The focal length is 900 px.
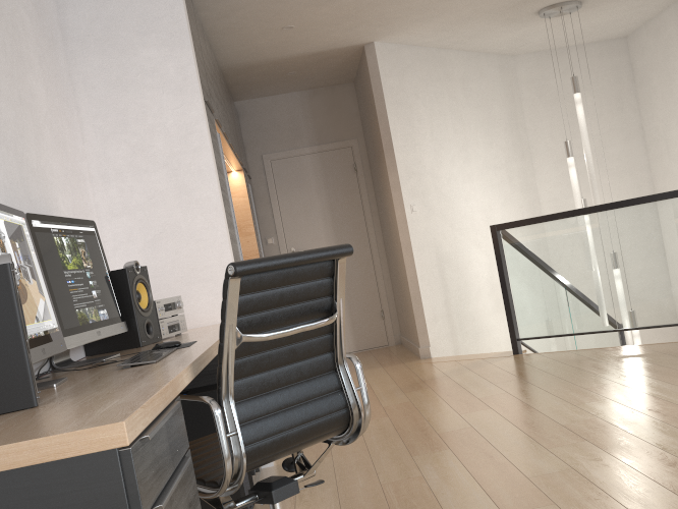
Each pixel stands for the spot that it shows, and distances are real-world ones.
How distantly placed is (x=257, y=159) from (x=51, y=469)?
7726 mm

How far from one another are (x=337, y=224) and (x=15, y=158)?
5.93 metres

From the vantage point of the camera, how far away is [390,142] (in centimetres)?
759

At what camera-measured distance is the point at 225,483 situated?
2.33 m

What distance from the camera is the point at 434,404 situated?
5349 mm

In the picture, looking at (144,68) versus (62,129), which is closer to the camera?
(62,129)

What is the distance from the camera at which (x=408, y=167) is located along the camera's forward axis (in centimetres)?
769

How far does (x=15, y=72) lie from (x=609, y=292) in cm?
423

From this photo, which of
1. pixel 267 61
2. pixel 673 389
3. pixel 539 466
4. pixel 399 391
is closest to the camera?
pixel 539 466

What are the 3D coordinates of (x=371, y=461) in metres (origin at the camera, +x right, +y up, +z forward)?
(0.15, -0.97, 4.19)

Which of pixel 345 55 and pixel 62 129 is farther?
pixel 345 55

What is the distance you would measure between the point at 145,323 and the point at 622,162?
6.78 metres

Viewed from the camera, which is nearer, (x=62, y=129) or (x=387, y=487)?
(x=387, y=487)

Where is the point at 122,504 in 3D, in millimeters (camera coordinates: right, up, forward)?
(-359, -416, 1522)

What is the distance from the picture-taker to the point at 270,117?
914 cm

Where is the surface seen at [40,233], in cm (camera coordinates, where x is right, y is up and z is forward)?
(-98, 7, 305)

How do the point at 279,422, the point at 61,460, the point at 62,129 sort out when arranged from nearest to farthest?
the point at 61,460
the point at 279,422
the point at 62,129

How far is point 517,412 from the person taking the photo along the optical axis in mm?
4637

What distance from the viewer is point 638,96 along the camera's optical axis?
9.25m

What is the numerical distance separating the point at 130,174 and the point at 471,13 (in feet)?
12.2

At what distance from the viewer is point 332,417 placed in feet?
8.69

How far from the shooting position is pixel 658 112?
8840 mm

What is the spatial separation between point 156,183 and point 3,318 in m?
2.54
